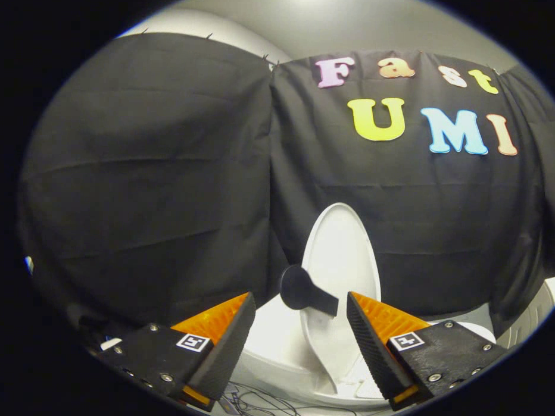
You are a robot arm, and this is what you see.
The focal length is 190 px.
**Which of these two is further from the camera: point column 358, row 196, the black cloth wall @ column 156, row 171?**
point column 358, row 196

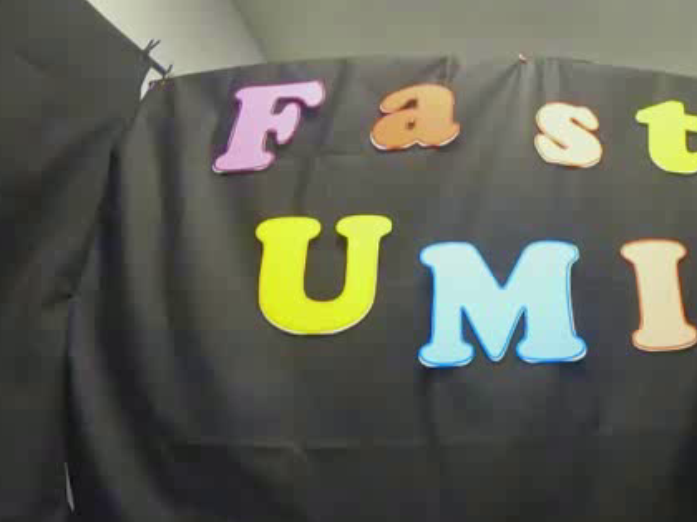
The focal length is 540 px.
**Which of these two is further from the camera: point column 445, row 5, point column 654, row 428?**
point column 445, row 5

